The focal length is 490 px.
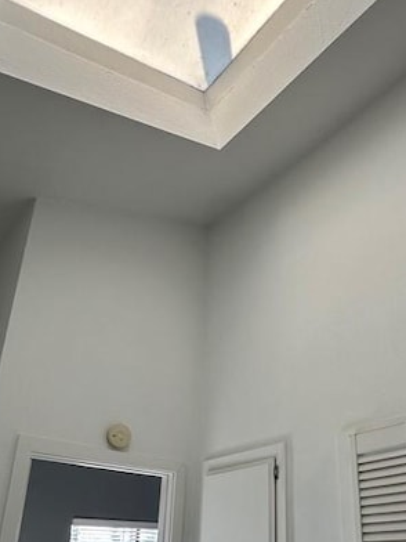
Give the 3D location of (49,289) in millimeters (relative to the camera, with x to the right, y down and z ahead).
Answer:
(-743, 129, 2621)

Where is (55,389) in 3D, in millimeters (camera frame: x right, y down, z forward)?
(-686, 581, 2391)

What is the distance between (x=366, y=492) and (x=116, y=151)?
6.25 feet

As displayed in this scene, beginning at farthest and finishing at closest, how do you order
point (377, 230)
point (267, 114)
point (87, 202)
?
point (87, 202) > point (267, 114) > point (377, 230)

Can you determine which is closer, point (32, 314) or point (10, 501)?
point (10, 501)

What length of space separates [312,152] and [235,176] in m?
0.43

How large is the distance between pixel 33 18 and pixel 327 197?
134cm

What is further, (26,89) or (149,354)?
(149,354)

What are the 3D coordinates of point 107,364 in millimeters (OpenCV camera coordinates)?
(-482, 501, 2583)

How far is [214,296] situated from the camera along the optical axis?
2.95m

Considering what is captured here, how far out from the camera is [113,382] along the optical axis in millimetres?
2552

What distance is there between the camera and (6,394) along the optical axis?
2267 mm

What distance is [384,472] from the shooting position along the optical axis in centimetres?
153

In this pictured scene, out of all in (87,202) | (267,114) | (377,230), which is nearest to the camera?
(377,230)

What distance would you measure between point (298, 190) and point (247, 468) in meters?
1.39

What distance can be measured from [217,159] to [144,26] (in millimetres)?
608

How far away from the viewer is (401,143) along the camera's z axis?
6.87ft

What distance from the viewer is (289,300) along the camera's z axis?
2.35 m

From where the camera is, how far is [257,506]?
197 centimetres

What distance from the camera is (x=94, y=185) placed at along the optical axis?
2809 millimetres

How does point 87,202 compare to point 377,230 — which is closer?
point 377,230

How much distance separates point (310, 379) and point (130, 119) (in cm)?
138

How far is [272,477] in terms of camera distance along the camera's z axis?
6.47ft
